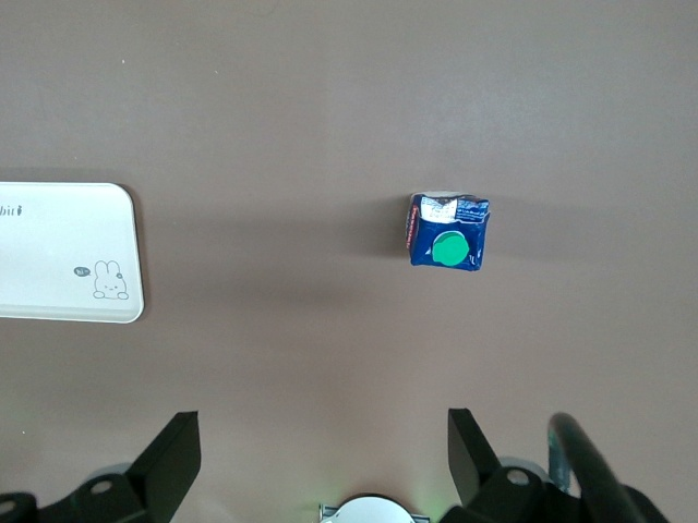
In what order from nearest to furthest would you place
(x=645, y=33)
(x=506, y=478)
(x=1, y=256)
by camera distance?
1. (x=506, y=478)
2. (x=645, y=33)
3. (x=1, y=256)

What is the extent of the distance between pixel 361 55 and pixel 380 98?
6.0 centimetres

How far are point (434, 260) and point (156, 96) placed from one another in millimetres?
461

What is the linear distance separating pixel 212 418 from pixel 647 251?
702 mm

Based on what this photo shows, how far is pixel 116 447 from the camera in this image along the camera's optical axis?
73.5 centimetres

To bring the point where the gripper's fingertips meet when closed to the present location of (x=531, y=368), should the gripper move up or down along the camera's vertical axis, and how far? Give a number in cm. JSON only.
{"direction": "down", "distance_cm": 9.6}

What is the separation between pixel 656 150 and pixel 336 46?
1.417 ft

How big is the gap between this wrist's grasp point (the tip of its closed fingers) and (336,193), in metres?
0.455

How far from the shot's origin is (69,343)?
0.695m

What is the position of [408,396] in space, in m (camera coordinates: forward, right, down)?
(0.651, 0.088, 0.205)

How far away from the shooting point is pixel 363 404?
0.663m

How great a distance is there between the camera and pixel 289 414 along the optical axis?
2.235 feet

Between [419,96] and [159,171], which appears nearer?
[419,96]

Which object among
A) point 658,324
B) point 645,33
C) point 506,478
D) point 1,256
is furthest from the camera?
point 1,256

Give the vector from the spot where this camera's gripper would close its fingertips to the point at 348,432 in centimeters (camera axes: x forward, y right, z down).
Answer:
(51.3, 0.6, 21.2)

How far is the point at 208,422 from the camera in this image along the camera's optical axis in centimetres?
70.2

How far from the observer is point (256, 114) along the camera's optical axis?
0.578 metres

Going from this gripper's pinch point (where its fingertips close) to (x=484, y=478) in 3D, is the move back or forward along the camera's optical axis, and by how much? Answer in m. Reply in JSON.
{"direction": "back", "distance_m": 0.048}

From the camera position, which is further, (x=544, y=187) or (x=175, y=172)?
(x=175, y=172)

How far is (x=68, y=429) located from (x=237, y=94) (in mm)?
650

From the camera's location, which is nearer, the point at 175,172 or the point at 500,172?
the point at 500,172

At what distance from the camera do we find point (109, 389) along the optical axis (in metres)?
0.708

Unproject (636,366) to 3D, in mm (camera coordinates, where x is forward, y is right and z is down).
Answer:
(602, 410, 149)

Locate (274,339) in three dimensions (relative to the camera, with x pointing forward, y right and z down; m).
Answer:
(0.653, -0.120, 0.118)

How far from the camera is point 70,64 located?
588mm

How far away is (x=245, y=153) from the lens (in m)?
0.591

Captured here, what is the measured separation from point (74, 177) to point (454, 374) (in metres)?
0.641
